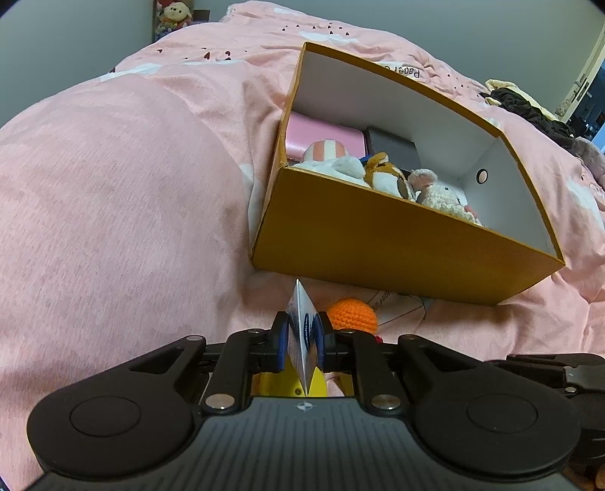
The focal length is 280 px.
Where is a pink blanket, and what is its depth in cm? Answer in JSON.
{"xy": [133, 179], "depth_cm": 12.0}
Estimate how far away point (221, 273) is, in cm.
17.2
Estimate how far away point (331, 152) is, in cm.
23.3
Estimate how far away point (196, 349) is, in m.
0.084
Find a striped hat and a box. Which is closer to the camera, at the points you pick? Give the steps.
Striped hat: at (322, 150), depth ≈ 23.6 cm
Box: at (328, 229), depth ≈ 17.6 cm
Depths: 17.6 < 23.6
Closer: box
